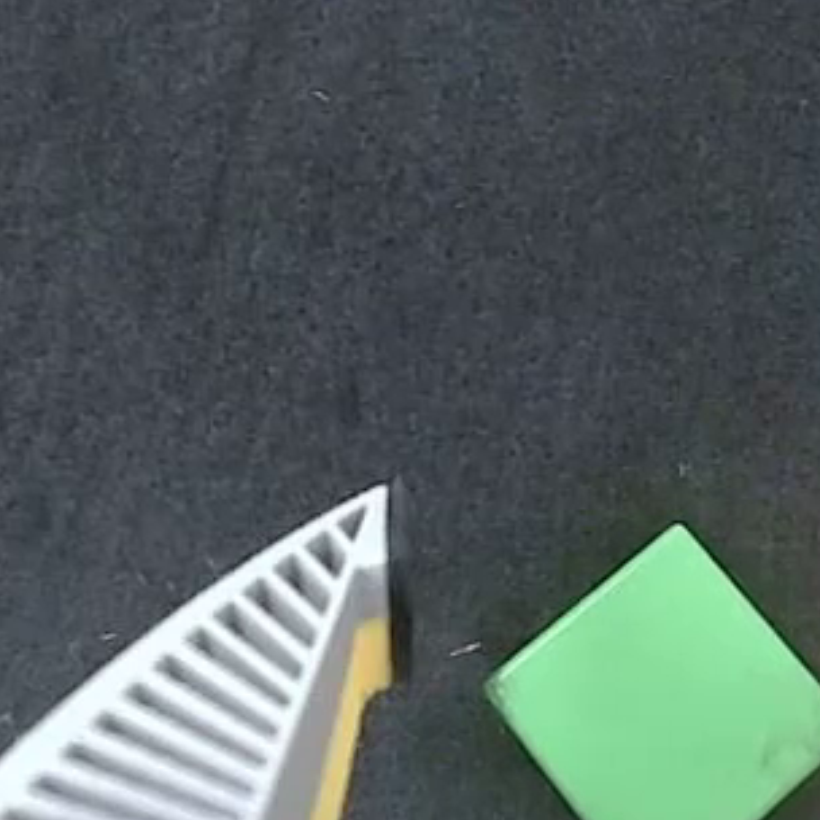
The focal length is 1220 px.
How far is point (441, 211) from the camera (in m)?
0.20
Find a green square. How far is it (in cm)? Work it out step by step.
Position in the image: (672, 710)
Endpoints: (564, 803), (773, 629)
Size in the image = sqrt((773 - 564)**2 + (803 - 629)**2) = 272 px
Real size ~ 3.6 cm
Depth = focal length * real size / size in the image = 1220 * 3.6 / 272 = 16.1 cm
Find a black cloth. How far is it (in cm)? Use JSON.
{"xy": [36, 98], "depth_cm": 20.7}
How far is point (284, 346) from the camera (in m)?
0.19
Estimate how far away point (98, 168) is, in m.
0.20
